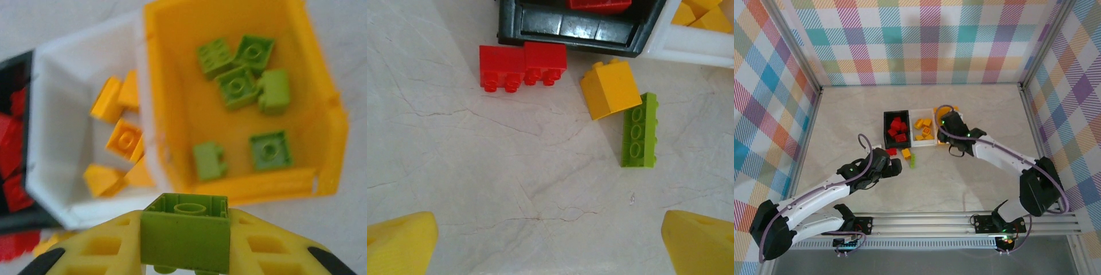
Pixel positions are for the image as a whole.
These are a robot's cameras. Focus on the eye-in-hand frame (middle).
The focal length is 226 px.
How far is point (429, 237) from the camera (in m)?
0.09
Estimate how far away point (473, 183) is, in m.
0.17
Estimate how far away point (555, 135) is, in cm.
19.3
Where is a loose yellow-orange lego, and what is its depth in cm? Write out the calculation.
Position in the image: (611, 89)
Edge pixels: (583, 95), (634, 78)
Size in pixels = sqrt((634 - 583)**2 + (95 - 78)**2) = 54 px
Actual size ~ 4.4 cm
Depth = focal length * actual size / size in pixels = 226 * 4.4 / 54 = 18.4 cm
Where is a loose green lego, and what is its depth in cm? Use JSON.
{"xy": [640, 130], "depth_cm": 19.0}
